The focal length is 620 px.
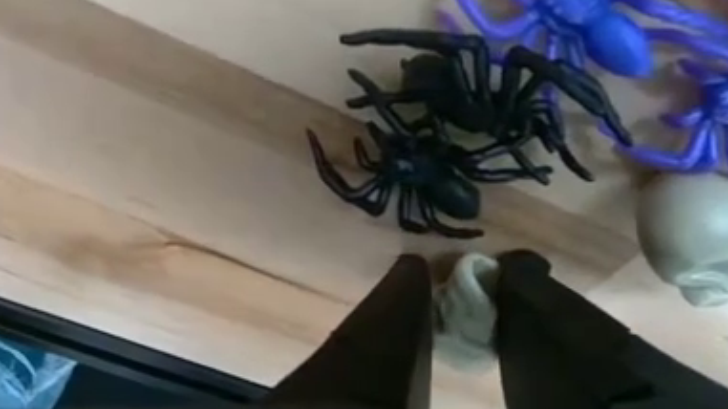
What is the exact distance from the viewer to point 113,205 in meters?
0.112

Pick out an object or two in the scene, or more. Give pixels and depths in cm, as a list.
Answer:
- pale skull [704,236]: 7.7 cm

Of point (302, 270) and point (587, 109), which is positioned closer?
point (587, 109)

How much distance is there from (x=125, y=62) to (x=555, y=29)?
58mm

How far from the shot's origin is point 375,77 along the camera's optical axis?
0.261 ft

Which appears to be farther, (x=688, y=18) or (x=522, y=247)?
(x=522, y=247)

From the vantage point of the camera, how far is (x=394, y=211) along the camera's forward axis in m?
0.098

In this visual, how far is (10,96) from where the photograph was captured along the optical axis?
96 millimetres

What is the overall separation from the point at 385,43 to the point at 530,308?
0.130 ft

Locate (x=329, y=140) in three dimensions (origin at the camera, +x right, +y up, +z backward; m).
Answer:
(-0.005, 0.009, -0.090)

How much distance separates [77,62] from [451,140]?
2.10 inches

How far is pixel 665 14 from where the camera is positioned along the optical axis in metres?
0.063

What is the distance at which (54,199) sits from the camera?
114 mm

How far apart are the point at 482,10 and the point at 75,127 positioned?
6.6 cm

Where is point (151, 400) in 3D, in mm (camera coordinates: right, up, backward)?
(-55, -51, -170)

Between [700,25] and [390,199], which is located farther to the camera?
[390,199]

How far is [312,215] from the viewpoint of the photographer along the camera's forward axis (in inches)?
4.04

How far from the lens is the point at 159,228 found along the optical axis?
11.4 cm
